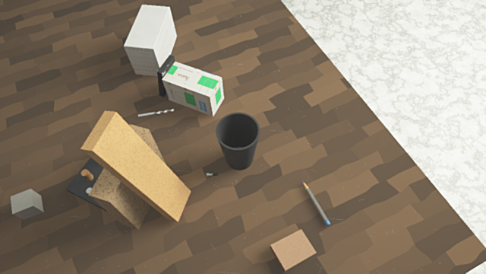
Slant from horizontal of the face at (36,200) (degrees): 89
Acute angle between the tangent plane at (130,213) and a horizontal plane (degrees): 90
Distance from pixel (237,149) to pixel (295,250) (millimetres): 181
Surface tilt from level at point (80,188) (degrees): 0
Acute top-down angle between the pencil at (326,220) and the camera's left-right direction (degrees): 65
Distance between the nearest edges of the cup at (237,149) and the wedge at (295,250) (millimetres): 137
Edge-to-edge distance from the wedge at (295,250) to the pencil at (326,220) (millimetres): 38
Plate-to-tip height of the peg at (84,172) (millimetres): 22
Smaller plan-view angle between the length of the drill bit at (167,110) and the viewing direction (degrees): 81
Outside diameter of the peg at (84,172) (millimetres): 12
